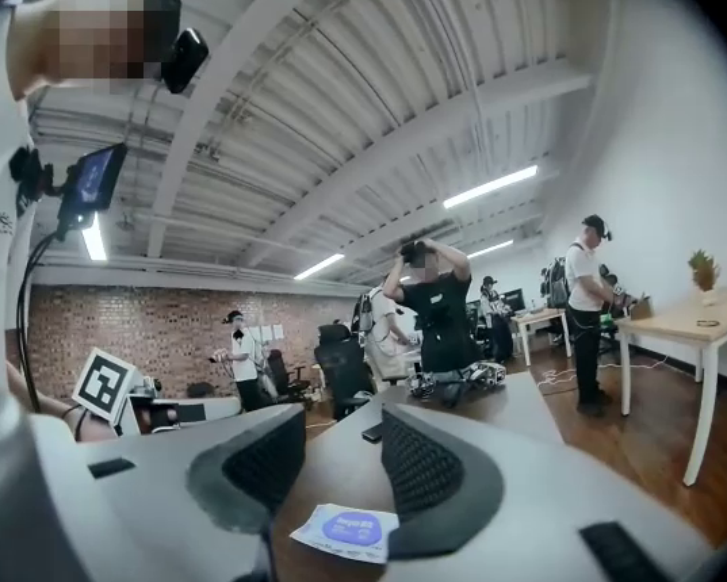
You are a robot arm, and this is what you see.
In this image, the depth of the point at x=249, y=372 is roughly 2.215 meters.
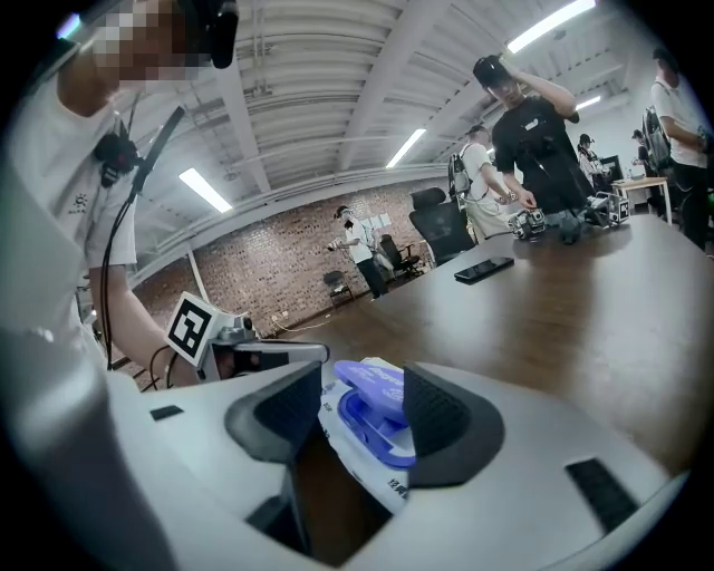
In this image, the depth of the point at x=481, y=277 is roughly 0.376 meters.
